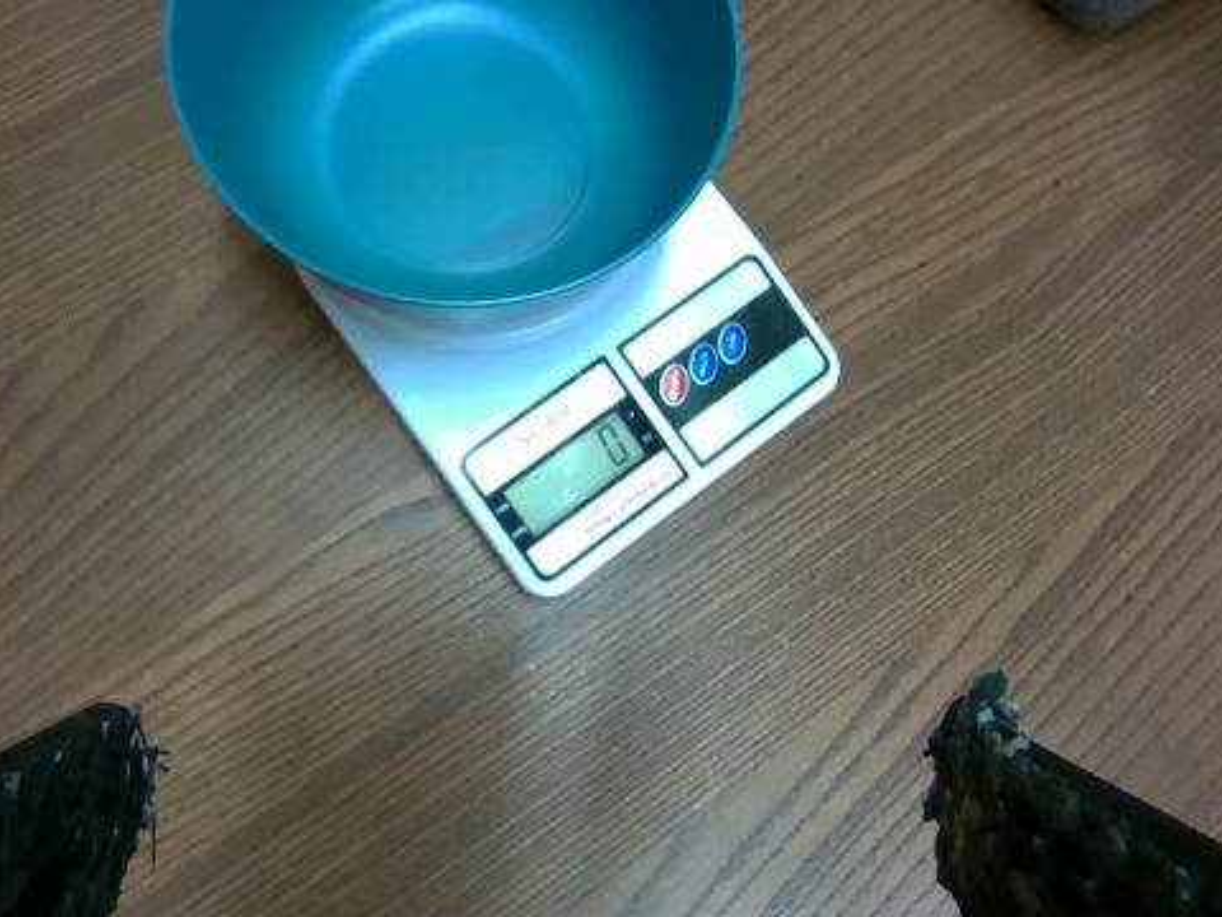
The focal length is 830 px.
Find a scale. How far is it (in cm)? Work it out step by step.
Pixel: (584, 398)
Edges: (420, 441), (737, 214)
Span in the image = √((737 − 420)² + (441 − 214)²) = 390 px
Actual span ≈ 15.1 cm
Depth = focal length × actual span / span in the image = 830 × 15.1 / 390 = 32.1 cm
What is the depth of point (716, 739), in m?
0.309
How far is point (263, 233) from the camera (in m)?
0.219
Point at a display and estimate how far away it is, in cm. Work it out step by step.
Pixel: (602, 454)
Edges: (518, 516), (630, 432)
Span in the image = √((630 − 518)² + (516 − 432)²) = 140 px
Actual span ≈ 5.2 cm
Depth = focal length × actual span / span in the image = 830 × 5.2 / 140 = 30.8 cm
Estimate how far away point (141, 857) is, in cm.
28.5
